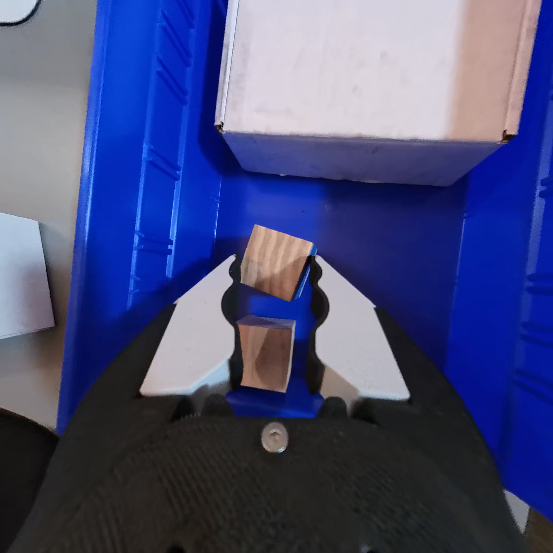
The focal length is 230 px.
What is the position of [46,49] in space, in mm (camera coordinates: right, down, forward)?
(-222, -220, 225)

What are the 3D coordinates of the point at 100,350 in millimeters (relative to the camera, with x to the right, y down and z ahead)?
(-83, 35, 109)

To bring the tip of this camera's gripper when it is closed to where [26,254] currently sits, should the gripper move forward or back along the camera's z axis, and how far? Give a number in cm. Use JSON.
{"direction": "forward", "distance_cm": 5.5}

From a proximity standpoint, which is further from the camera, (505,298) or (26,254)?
(26,254)

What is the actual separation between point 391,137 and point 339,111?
0.102ft

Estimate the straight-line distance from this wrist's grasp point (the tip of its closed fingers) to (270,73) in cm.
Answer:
10.4

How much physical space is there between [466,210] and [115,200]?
0.215m

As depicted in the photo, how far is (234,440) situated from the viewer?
0.161 ft

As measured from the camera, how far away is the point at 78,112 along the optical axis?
219mm

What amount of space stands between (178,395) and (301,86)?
159 mm

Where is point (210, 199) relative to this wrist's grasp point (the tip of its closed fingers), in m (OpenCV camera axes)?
(-0.051, -0.046, 0.028)

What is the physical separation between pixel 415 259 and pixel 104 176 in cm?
19.2

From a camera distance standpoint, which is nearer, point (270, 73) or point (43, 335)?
point (270, 73)

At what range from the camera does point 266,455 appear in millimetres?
47

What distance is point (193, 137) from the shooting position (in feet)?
0.497

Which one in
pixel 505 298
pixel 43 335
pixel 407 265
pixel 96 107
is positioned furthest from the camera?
pixel 43 335

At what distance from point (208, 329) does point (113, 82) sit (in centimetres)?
11.6

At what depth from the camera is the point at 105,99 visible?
0.328 feet

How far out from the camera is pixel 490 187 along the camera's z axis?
5.63 inches

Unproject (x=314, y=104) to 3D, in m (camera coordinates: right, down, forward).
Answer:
(0.021, -0.095, 0.128)

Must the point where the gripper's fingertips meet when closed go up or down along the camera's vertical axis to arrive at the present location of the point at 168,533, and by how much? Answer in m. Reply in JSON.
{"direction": "down", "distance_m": 0.056}

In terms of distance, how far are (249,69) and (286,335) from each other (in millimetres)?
159

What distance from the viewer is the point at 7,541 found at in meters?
0.233

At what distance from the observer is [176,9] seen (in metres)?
0.129

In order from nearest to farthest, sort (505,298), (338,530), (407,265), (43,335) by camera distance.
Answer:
1. (338,530)
2. (505,298)
3. (407,265)
4. (43,335)

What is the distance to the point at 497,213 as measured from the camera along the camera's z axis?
137 millimetres

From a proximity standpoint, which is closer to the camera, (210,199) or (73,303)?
(73,303)
